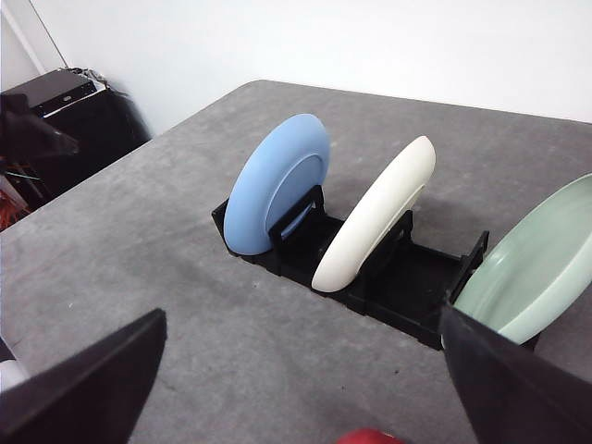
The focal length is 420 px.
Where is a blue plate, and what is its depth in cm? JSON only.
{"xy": [289, 164], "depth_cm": 47.5}
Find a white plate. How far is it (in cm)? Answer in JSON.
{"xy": [398, 187], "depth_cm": 36.4}
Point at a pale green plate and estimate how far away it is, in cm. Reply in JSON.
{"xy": [537, 270], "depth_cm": 41.4}
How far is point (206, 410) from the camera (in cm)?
43.4
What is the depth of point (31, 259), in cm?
71.2
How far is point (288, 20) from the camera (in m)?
0.925
